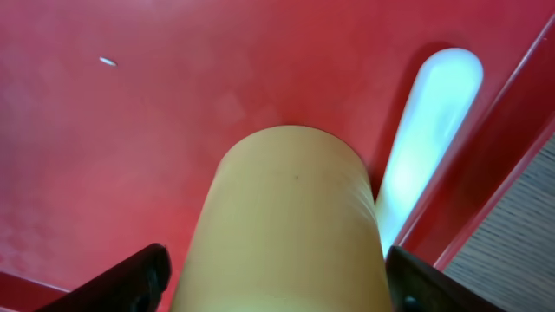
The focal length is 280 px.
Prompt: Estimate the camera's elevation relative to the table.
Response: The camera is at 119mm.

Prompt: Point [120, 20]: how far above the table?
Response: It's 0mm up.

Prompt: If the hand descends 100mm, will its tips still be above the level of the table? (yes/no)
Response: no

